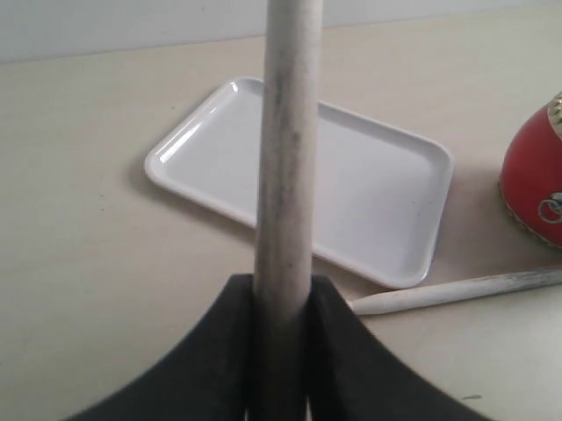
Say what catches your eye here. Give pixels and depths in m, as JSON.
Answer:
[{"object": "held drumstick", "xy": [287, 150], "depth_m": 0.095}, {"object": "tray", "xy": [369, 189], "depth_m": 0.409}]

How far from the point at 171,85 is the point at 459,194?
326 mm

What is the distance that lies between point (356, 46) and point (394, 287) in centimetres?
37.9

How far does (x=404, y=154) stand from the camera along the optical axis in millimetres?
449

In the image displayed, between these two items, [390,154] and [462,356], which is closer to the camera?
[462,356]

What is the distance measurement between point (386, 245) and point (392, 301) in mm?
54

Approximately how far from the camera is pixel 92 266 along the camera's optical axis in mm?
322

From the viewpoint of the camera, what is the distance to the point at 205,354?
77 millimetres

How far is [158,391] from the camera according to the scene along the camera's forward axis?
0.213 feet

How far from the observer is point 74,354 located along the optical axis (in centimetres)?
27.8

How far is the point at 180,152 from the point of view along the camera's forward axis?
41.5 cm

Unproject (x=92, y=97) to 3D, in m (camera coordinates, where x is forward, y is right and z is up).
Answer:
(0.456, -0.196, 0.098)

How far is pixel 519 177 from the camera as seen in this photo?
0.377 m

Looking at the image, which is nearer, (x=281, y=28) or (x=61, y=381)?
(x=281, y=28)

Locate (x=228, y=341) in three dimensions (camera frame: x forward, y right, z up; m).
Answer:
(0.082, -0.010, -0.028)

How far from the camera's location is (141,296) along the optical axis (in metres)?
0.310

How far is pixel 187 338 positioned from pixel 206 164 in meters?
0.332

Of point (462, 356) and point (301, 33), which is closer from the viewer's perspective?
point (301, 33)
